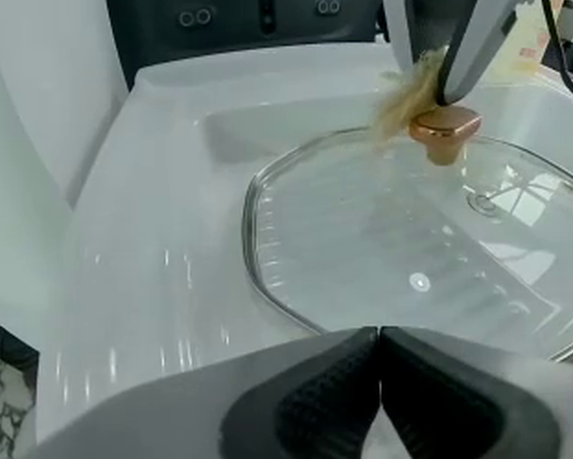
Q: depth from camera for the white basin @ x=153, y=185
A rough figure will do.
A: 20 cm.
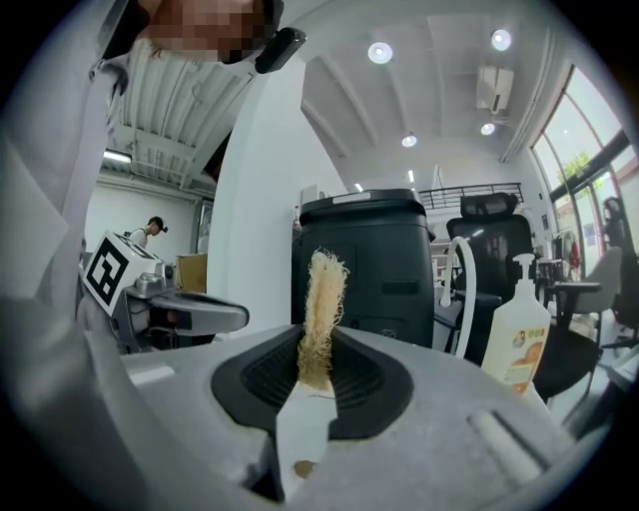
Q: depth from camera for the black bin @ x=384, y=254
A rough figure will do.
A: 48 cm.
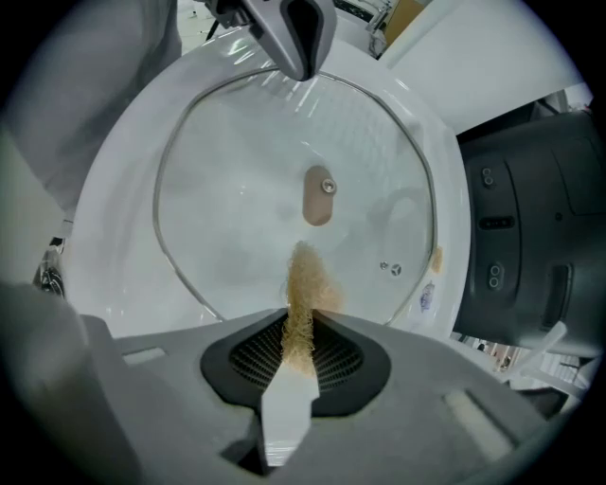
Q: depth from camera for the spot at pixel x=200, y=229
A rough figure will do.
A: 15 cm.
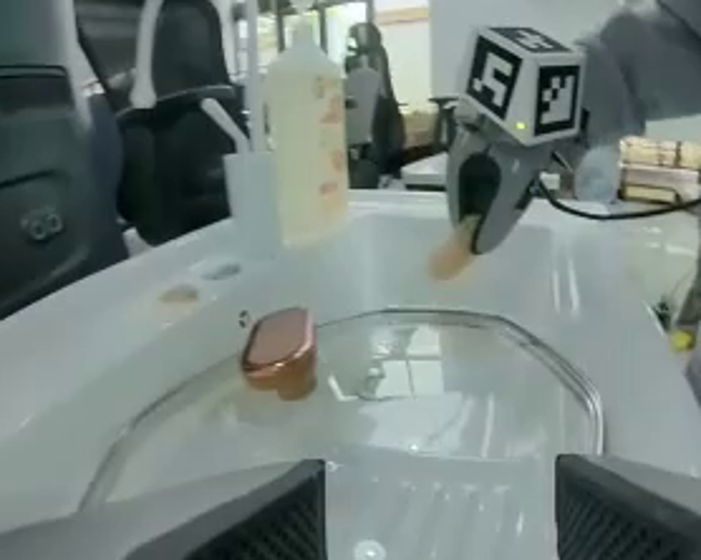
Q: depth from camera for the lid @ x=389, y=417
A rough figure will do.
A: 25 cm.
